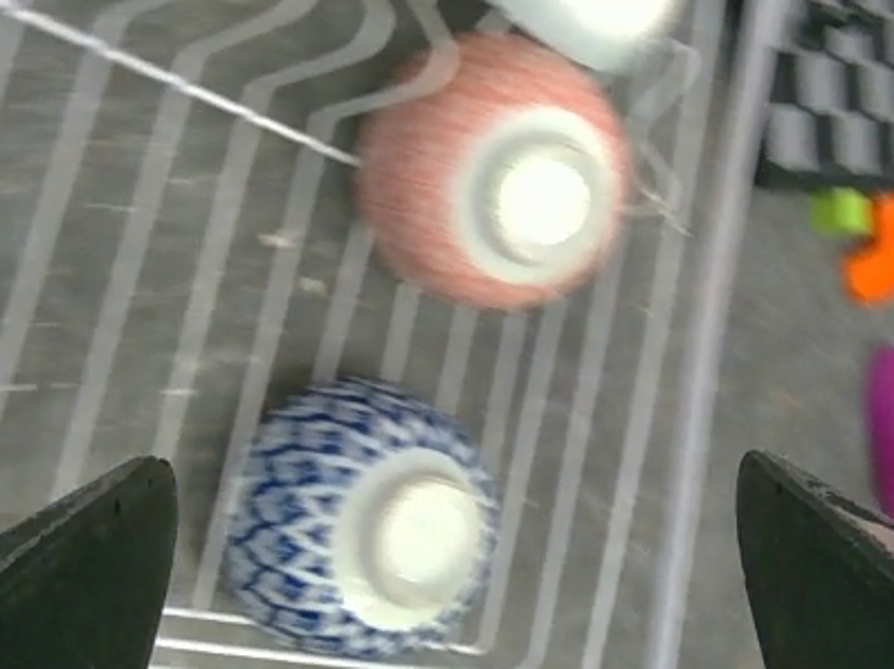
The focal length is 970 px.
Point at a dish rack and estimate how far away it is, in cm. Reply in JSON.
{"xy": [102, 275], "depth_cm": 36.8}
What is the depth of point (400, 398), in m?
0.389
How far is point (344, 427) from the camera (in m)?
0.365
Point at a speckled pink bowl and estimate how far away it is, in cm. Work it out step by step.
Pixel: (493, 176)
Edge pixels: (396, 273), (598, 88)
Apparent size = √((598 − 396)² + (273 − 88)²) = 274 px
True size ≈ 10.8 cm
Distance = focal length × true size ÷ apparent size = 970 × 10.8 ÷ 274 = 38.2 cm
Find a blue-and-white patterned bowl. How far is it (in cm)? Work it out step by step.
Pixel: (360, 546)
Edge pixels: (338, 654), (392, 388)
Apparent size = √((392 − 338)² + (654 − 388)²) = 271 px
True size ≈ 10.3 cm
Distance = focal length × true size ÷ apparent size = 970 × 10.3 ÷ 271 = 36.9 cm
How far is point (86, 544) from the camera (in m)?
0.114
